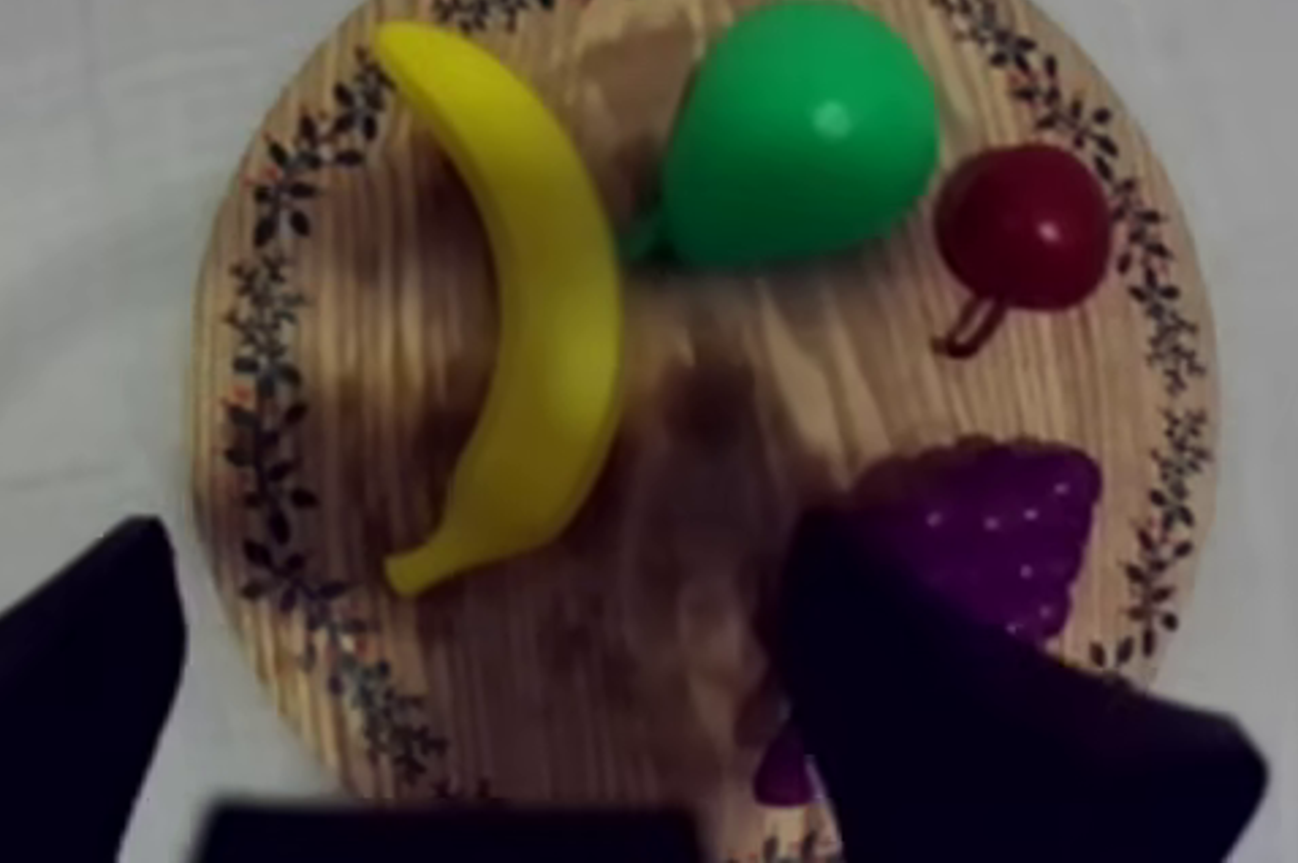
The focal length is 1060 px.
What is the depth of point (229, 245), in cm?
27.4
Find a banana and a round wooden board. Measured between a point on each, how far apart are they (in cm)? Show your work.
Banana: pixel (541, 438), depth ~ 25.3 cm
Round wooden board: pixel (555, 685), depth ~ 27.1 cm
Gap across the image ~ 6.8 cm
Depth gap = 27.1 - 25.3 = 1.8 cm
Total distance = sqrt(gap across the image**2 + depth gap**2) = sqrt(6.8**2 + 1.8**2) = 7.0 cm
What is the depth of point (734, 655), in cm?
27.5
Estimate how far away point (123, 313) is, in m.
0.28
